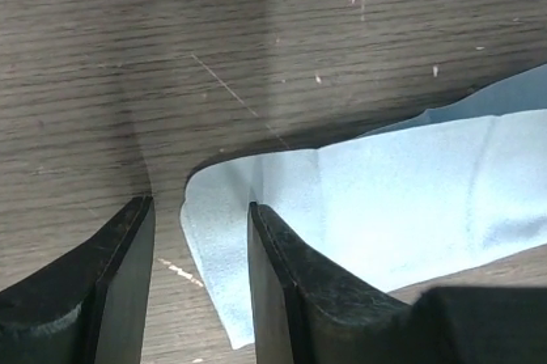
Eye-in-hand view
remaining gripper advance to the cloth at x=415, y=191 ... 9 mm
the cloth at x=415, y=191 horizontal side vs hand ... Right
